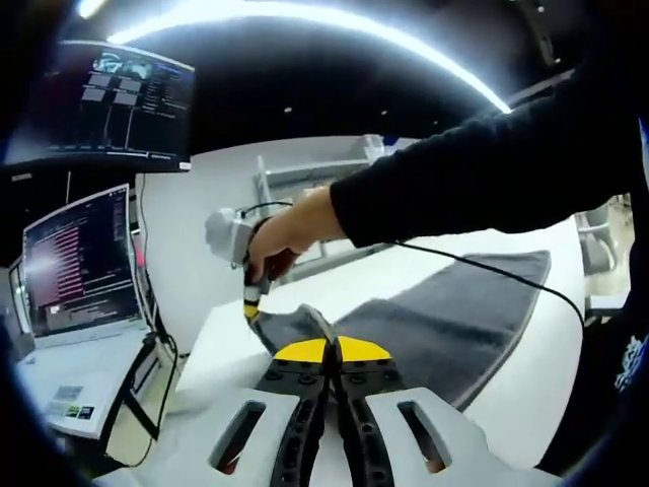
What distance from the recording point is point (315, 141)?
3.342 meters

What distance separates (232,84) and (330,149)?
2.023 m

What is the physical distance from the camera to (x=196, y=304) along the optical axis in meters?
2.234

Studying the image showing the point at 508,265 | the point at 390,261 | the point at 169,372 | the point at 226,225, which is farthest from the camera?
the point at 169,372

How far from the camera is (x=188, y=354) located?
2.013 metres

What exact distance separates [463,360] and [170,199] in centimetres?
310.0

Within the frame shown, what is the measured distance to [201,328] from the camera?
2206mm

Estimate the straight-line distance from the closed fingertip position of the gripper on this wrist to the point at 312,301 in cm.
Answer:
57.5

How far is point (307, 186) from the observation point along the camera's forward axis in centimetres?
312.6

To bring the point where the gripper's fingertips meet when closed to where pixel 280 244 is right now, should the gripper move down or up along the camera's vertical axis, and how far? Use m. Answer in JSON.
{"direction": "up", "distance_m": 0.048}

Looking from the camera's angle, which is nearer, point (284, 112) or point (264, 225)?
point (264, 225)

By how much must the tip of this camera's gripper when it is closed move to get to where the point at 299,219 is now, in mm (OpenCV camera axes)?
(-34, -80, 153)

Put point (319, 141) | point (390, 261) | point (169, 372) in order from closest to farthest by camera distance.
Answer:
1. point (390, 261)
2. point (169, 372)
3. point (319, 141)

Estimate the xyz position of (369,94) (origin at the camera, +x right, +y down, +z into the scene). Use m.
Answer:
(0.616, -2.174, 2.595)

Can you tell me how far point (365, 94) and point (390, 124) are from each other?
114.0 cm

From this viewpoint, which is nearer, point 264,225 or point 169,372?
point 264,225

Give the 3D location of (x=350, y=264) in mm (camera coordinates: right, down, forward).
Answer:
(126, 123, 1200)

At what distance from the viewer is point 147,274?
6.102 ft

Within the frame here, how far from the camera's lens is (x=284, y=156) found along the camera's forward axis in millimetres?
3076

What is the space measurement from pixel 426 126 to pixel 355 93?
221.1 centimetres

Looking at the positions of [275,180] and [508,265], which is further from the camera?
[275,180]

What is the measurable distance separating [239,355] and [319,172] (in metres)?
2.724

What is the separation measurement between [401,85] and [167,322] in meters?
4.564

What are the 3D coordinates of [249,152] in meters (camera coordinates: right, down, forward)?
(-1.153, -1.323, 2.842)

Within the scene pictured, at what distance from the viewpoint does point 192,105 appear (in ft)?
1.256

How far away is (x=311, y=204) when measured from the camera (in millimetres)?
268

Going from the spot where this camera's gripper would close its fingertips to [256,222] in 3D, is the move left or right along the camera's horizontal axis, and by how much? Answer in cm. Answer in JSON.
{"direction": "left", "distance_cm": 10.5}
